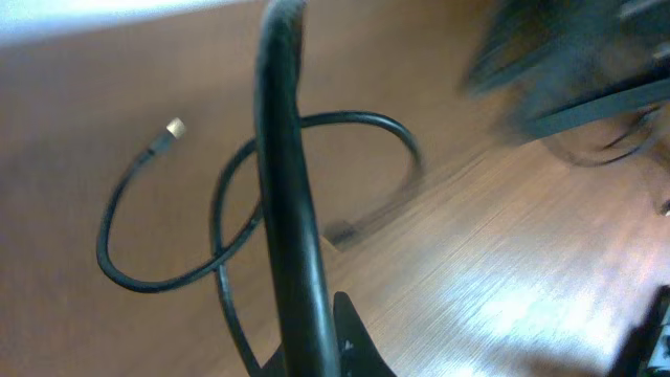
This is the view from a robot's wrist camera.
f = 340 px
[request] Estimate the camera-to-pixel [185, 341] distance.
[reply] Approx. 11.9 inches.
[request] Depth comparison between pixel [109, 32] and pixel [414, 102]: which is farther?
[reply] Pixel [414, 102].
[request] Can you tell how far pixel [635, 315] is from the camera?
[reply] Approx. 19.1 inches.
